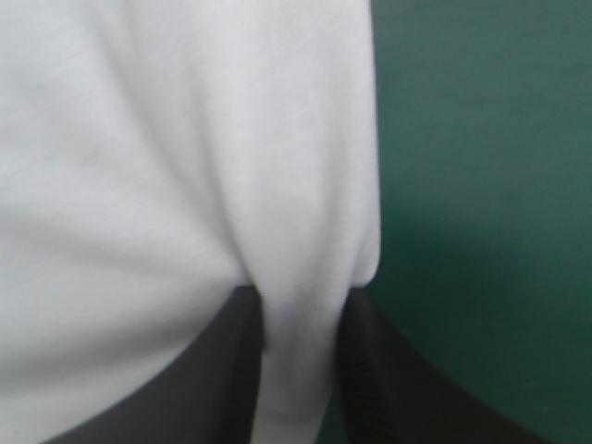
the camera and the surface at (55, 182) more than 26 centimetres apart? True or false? False.
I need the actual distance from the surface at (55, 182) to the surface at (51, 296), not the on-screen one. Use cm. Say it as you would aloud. Three centimetres.
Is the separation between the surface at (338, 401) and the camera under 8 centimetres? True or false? False.
